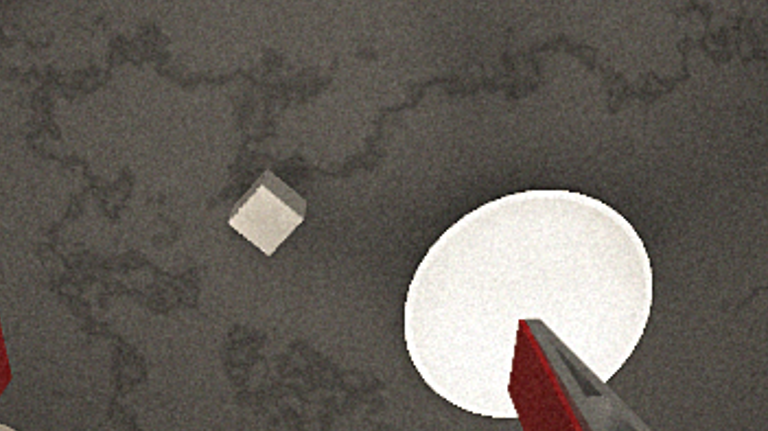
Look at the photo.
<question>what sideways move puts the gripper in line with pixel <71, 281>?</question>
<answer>9.5 cm left.</answer>
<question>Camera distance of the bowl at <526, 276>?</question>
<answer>Around 26.9 cm.</answer>
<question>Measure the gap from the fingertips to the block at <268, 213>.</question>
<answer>Around 14.2 cm.</answer>
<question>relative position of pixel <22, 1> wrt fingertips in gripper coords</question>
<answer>10.4 cm left; 5.0 cm up; 16.2 cm forward.</answer>
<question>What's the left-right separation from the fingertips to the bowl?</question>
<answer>9.5 cm right.</answer>
